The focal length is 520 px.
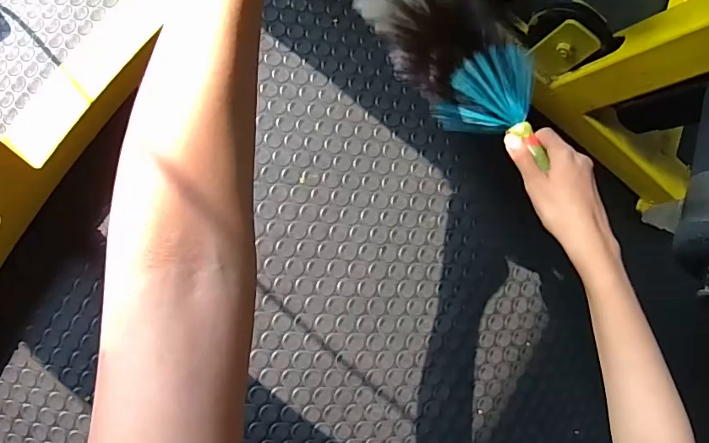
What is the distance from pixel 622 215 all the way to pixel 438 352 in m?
0.360

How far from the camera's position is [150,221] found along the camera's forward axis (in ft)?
0.617

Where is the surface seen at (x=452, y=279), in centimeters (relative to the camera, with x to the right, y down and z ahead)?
(11.0, 6.6, 58.6)

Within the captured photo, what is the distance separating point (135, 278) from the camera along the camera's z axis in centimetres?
18.5

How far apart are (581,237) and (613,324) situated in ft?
0.227

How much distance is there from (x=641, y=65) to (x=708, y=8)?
106 millimetres

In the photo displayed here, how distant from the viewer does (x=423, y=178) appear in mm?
594

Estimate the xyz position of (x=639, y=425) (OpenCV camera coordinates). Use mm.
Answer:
(195, 149, 307)

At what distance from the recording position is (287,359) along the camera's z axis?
0.528 metres

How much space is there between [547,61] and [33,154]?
573mm

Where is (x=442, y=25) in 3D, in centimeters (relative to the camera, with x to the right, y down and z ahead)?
(7.6, -17.0, 42.7)

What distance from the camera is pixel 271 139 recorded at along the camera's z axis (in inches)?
22.13

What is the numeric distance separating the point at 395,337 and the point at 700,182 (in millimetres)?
346

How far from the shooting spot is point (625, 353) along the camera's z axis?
323mm

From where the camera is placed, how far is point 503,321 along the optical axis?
1.944ft

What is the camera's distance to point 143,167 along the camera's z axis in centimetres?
19.2

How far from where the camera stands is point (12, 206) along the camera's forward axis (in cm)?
42.5
